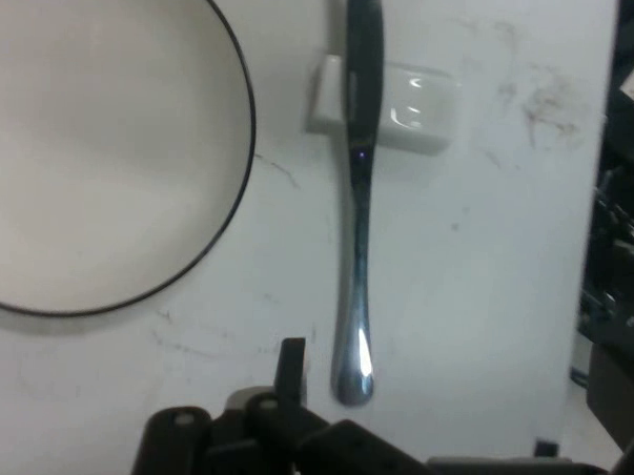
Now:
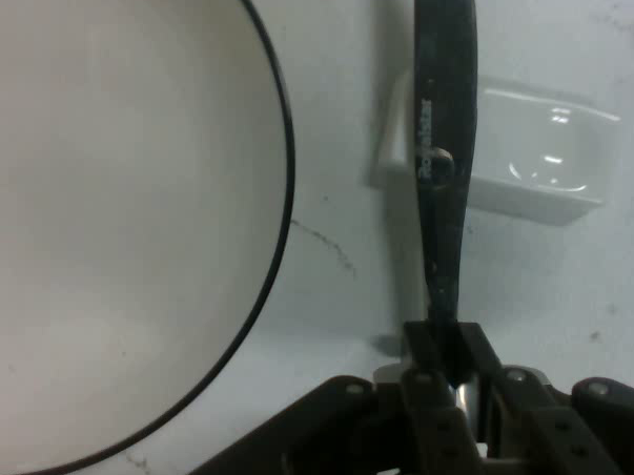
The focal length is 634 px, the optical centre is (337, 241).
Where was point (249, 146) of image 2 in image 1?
[228, 107]
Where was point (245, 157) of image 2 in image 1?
[225, 114]
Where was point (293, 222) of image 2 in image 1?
[258, 155]
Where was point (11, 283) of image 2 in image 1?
[78, 198]
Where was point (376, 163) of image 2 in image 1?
[311, 117]
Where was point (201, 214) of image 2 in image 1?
[198, 152]
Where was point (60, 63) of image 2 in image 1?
[104, 56]
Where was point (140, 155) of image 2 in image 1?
[158, 114]
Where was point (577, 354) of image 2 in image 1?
[443, 237]
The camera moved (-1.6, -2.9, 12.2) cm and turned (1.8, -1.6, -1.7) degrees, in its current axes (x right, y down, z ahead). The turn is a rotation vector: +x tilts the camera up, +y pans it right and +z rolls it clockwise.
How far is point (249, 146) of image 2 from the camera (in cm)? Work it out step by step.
Match in image 1: (228, 107)
Lens distortion: small
Corrected for the turn = (228, 107) rotated by (-1.8, 1.6, 1.7) degrees = (250, 125)
Shift in y = 125 − 146 = -21 px
Pixels from centre = 125 − 241 = -116 px
Depth = (focal length × move down − pixels from centre × move ahead) / shift = (634 × (-2.9) − (-116) × 12.2) / (-21) = (-1838.6 − (-1415.2)) / (-21) = -423.4 / (-21) = 20.2 cm
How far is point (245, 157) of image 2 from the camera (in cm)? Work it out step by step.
Match in image 1: (225, 114)
Lens distortion: small
Corrected for the turn = (225, 114) rotated by (-1.8, 1.6, 1.7) degrees = (247, 132)
Shift in y = 132 − 157 = -25 px
Pixels from centre = 132 − 241 = -109 px
Depth = (focal length × move down − pixels from centre × move ahead) / shift = (634 × (-2.9) − (-109) × 12.2) / (-25) = (-1838.6 − (-1329.8)) / (-25) = -508.8 / (-25) = 20.4 cm
